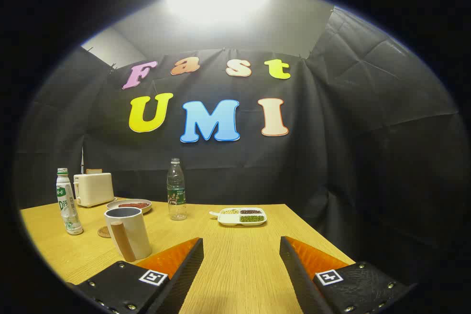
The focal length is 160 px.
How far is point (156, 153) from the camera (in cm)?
82.7
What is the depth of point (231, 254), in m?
0.28
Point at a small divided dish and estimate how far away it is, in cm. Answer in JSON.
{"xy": [227, 219], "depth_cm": 47.1}
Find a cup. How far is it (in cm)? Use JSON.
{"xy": [123, 218], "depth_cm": 20.0}
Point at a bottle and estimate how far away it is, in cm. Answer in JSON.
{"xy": [176, 183], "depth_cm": 48.9}
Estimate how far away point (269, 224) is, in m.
0.45
